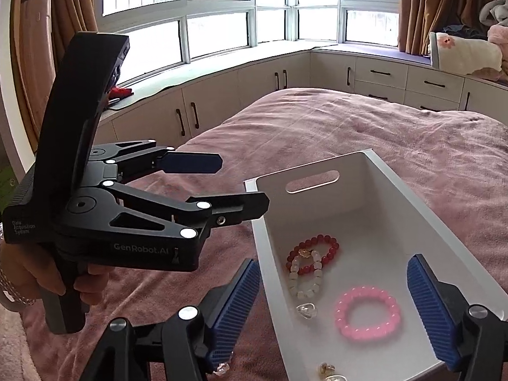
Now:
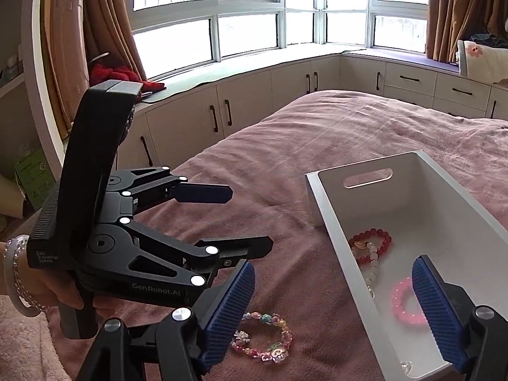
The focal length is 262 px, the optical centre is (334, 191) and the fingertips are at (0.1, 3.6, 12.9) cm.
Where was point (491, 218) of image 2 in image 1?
[439, 223]
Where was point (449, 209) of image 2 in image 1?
[397, 213]
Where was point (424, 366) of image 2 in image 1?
out of view
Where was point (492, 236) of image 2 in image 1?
[440, 245]
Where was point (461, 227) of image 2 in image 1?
[409, 233]
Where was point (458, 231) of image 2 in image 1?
[406, 237]
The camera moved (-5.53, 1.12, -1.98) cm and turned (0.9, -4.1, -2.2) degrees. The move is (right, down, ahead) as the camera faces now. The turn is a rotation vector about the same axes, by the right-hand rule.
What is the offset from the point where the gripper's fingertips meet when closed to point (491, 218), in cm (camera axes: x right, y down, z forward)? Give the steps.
In image 1: (439, 223)
Lens distortion: too large to triangulate
Depth ≈ 25.8 cm
Right of the camera ≈ 17.8 cm
Down from the camera ≈ 3.1 cm
Offset = (right, down, depth) - fingertips = (17.8, 3.1, 25.8) - (0.1, 3.6, 12.9) = (17.7, -0.5, 12.9) cm
Between the fingers? no
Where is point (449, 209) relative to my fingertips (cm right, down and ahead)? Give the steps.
In image 1: (397, 213)
Lens distortion: too large to triangulate
Depth ≈ 32.5 cm
Right of the camera ≈ 15.4 cm
Down from the camera ≈ 2.4 cm
Offset = (right, down, depth) - fingertips = (15.4, 2.4, 32.5) - (0.1, 3.6, 12.9) = (15.3, -1.2, 19.6) cm
Between the fingers? no
